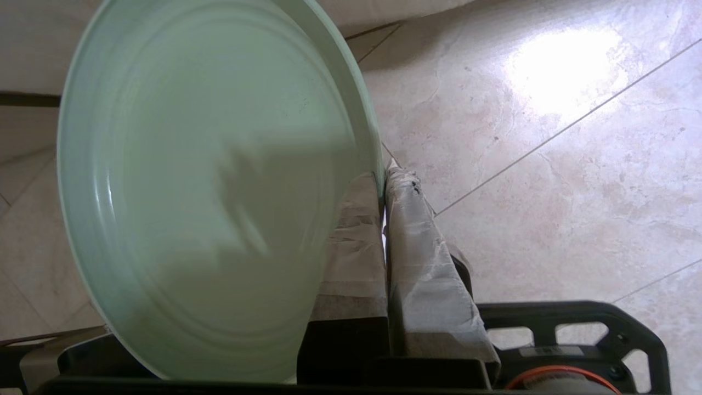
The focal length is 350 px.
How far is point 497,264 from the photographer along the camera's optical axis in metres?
0.701

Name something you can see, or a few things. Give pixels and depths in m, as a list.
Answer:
- plate (208,186): 0.197 m

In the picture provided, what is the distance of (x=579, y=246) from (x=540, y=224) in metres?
0.082

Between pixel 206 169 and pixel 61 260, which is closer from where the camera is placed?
pixel 206 169

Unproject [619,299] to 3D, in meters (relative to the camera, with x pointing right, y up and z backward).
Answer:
(0.508, -0.191, -0.668)

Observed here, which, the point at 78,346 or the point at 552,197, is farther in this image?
the point at 552,197

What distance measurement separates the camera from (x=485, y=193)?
67.8 centimetres

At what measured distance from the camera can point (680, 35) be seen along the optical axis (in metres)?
0.562

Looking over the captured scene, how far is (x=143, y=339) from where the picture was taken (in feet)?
0.628

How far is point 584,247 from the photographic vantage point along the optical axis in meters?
0.661

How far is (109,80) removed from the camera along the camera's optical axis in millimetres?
185

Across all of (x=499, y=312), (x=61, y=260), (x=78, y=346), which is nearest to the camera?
(x=499, y=312)

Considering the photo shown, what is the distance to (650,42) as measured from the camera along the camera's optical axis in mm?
572

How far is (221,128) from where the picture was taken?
188mm

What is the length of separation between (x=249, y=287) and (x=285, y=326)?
0.030 meters

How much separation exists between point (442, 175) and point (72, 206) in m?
0.596

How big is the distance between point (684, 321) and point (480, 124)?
20.77 inches

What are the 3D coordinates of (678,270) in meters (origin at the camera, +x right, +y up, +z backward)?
(0.590, -0.128, -0.637)
